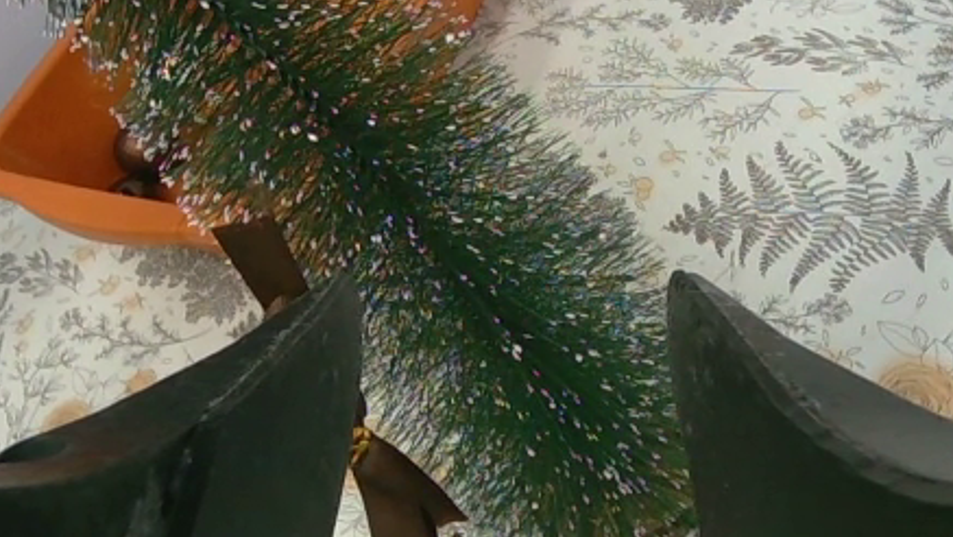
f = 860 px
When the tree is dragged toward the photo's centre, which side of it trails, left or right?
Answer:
Left
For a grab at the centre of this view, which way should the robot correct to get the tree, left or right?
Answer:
Left
